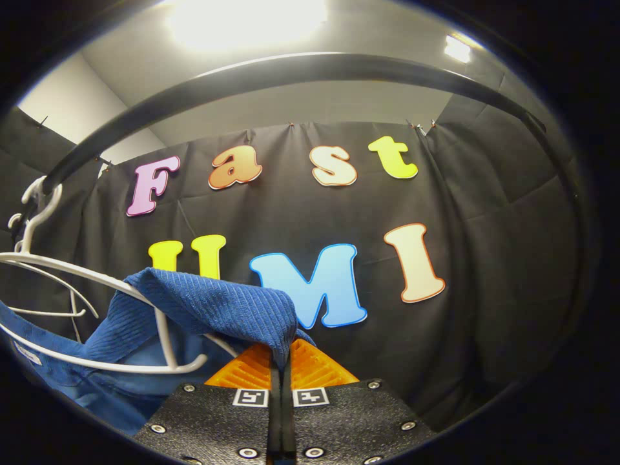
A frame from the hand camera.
Q: depth from camera for the surface at (x=353, y=113)
(A) 382.0 cm
(B) 202.3 cm
A: (B) 202.3 cm
Q: Which of the surface at (x=201, y=317) and the surface at (x=314, y=194) is at the front, depth-wise?
(A) the surface at (x=314, y=194)
(B) the surface at (x=201, y=317)
A: (B) the surface at (x=201, y=317)
Q: which is nearer, the surface at (x=273, y=250) or the surface at (x=245, y=363)
(A) the surface at (x=245, y=363)
(B) the surface at (x=273, y=250)
A: (A) the surface at (x=245, y=363)
Q: Please report the distance between the lens and the surface at (x=242, y=208).
(A) 100.7 cm
(B) 142.0 cm
(C) 200.2 cm
(D) 71.5 cm
A: (D) 71.5 cm
Q: i need the depth for the surface at (x=333, y=108)
(A) 904.9 cm
(B) 195.2 cm
(C) 90.7 cm
(D) 420.3 cm
A: (B) 195.2 cm
Q: Taking depth into account, what's the distance between the surface at (x=314, y=194) and the surface at (x=333, y=108)?
(A) 90.8 cm
(B) 189.9 cm
A: (B) 189.9 cm
